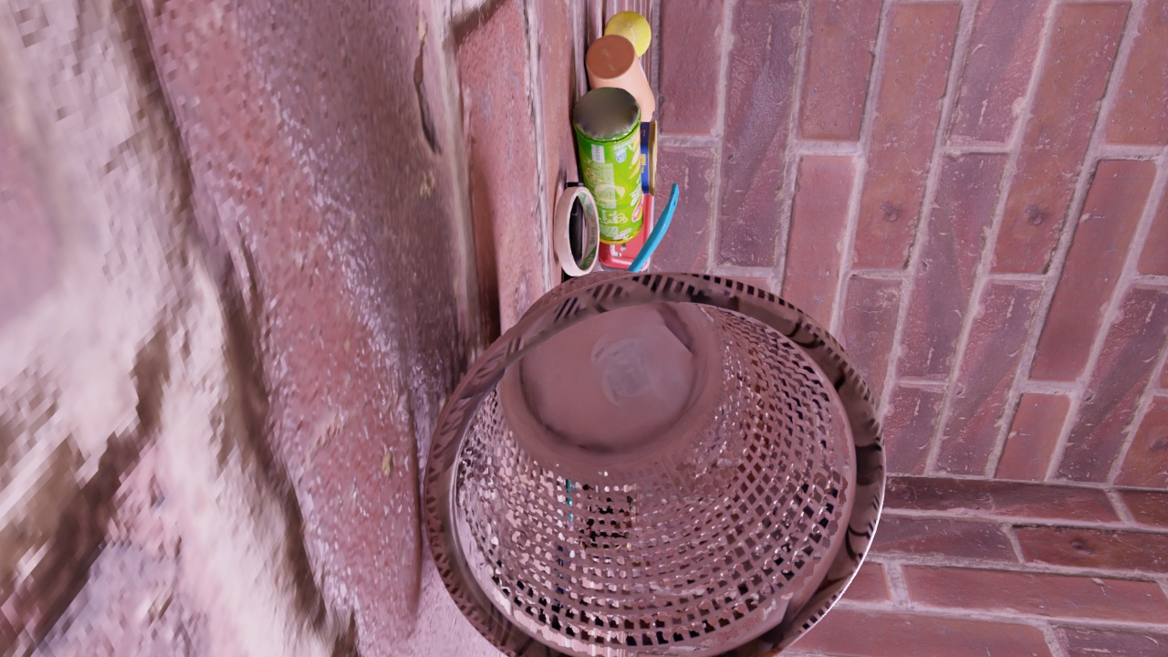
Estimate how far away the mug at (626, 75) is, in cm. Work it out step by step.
Edges: (607, 35), (643, 122)
Physical size across the view ≈ 11.3 cm
Size in the image = √((643 - 607)² + (122 - 35)²) = 94 px
Focal length ≈ 840 px
Distance = focal length × physical size / size in the image = 840 × 11.3 / 94 = 101.0 cm
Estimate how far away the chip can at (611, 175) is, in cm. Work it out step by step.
Edges: (604, 87), (610, 244)
Physical size across the view ≈ 17.8 cm
Size in the image = √((610 - 604)² + (244 - 87)²) = 157 px
Distance = focal length × physical size / size in the image = 840 × 17.8 / 157 = 95.2 cm
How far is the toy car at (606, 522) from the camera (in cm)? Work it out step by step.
Edges: (597, 489), (597, 557)
Physical size across the view ≈ 9.5 cm
Size in the image = 557 - 489 = 68 px
Distance = focal length × physical size / size in the image = 840 × 9.5 / 68 = 117.4 cm
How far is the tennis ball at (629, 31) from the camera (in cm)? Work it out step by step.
Edges: (609, 19), (649, 45)
Physical size across the view ≈ 6.7 cm
Size in the image = √((649 - 609)² + (45 - 19)²) = 48 px
Distance = focal length × physical size / size in the image = 840 × 6.7 / 48 = 117.2 cm
